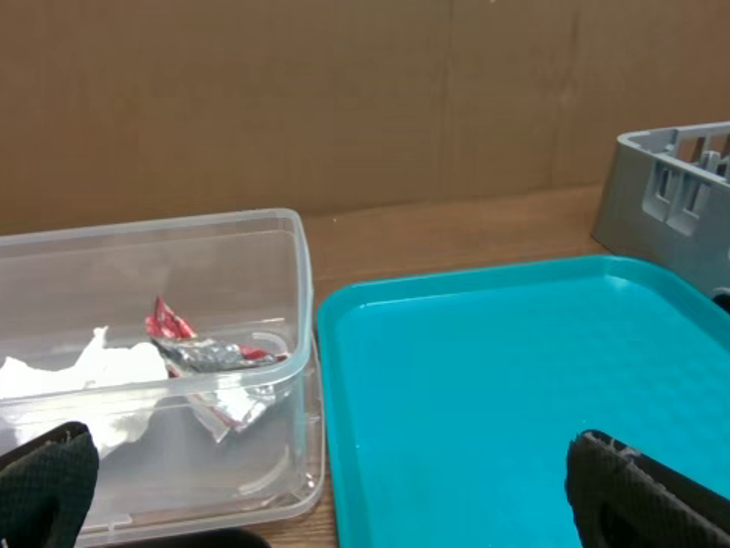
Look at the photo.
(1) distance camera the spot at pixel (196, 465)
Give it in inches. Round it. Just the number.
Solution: 10
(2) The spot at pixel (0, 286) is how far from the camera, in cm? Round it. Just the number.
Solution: 36
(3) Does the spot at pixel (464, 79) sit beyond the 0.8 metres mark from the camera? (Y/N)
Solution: N
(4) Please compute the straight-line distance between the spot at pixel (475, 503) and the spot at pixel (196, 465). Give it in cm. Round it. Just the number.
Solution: 15
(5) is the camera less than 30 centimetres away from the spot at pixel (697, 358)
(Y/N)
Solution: N
